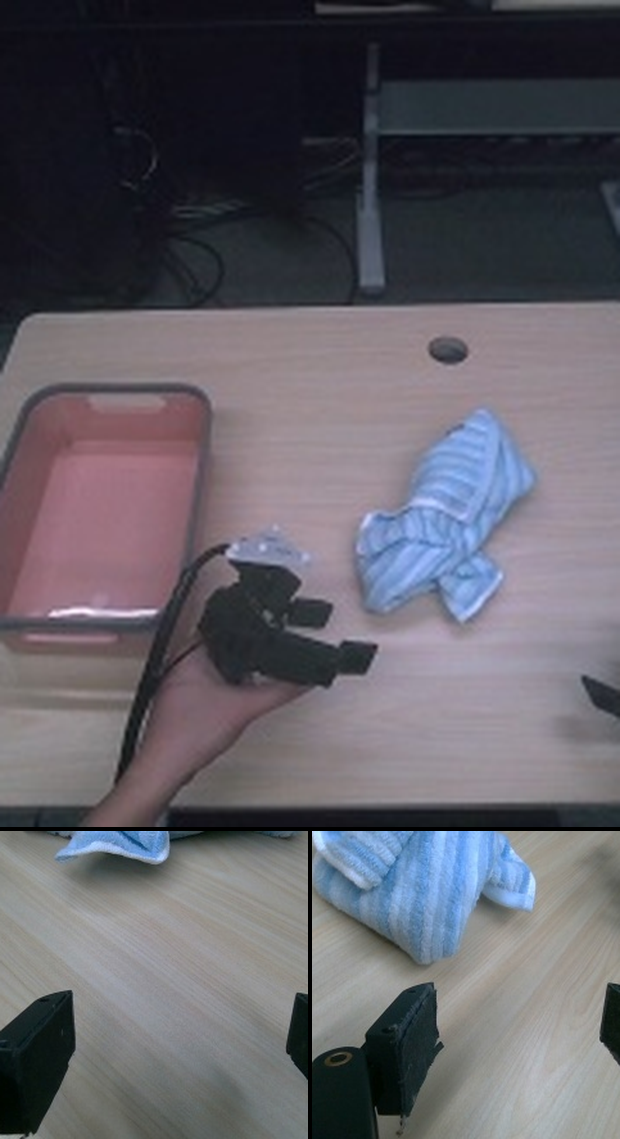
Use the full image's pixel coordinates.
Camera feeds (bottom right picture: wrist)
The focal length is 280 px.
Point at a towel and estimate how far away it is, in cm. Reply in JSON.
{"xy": [416, 889], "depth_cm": 14.3}
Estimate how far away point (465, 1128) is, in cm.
13.9
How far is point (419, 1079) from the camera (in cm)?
8.2
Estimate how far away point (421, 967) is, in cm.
16.9
